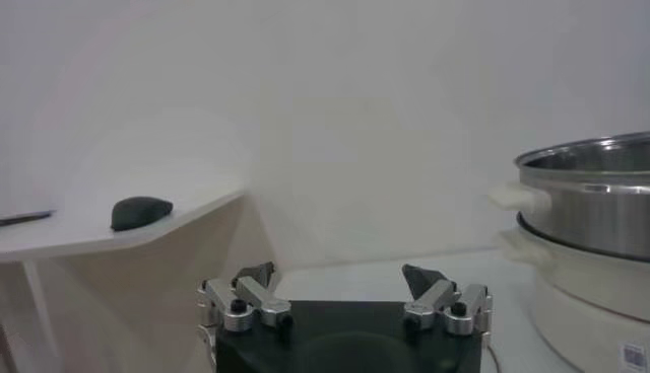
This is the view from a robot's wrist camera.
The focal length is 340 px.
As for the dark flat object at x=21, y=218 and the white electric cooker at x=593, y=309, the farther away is the dark flat object.
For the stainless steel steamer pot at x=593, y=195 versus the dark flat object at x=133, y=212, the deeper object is the dark flat object.
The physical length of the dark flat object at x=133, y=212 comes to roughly 91 mm.
